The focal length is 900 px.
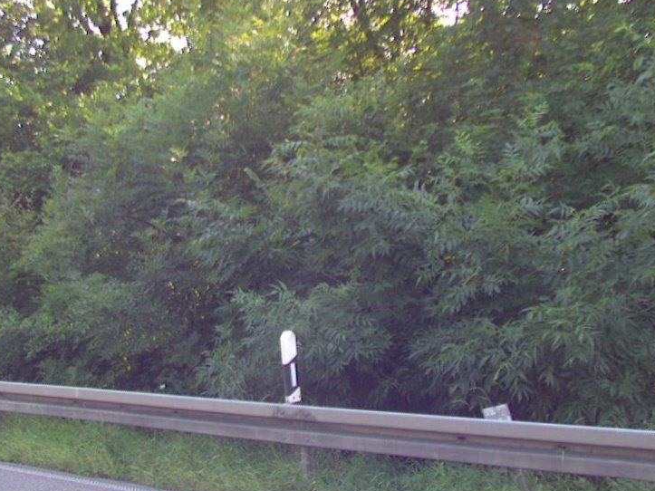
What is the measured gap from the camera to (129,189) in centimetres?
1125

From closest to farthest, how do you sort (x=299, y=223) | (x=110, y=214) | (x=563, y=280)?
1. (x=563, y=280)
2. (x=299, y=223)
3. (x=110, y=214)

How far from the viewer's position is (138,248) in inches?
477

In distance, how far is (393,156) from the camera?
10569mm

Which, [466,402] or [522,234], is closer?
[466,402]

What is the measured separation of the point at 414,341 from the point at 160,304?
130 inches

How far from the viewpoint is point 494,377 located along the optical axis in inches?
277

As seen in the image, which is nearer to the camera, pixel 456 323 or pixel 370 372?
pixel 370 372

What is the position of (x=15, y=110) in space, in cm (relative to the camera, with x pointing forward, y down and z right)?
(2120, -319, -752)

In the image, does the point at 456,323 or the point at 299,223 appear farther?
the point at 299,223

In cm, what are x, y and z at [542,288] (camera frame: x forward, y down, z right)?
(776, 35, 172)

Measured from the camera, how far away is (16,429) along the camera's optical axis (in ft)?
29.9

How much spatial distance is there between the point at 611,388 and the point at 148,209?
6.86 metres

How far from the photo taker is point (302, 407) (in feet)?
23.1

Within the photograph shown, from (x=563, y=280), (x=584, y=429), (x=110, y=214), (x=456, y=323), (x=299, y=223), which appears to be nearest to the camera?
(x=584, y=429)

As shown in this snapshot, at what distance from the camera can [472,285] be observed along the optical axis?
7.31 meters

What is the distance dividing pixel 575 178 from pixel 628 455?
12.2 feet

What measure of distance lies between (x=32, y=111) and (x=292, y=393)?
1619cm

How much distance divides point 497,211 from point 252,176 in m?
4.05

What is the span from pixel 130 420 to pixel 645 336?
4370 millimetres

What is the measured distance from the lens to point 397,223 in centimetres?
815

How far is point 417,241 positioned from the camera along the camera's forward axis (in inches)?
328

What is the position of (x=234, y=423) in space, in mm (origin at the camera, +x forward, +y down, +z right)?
(7352, 1423, -765)
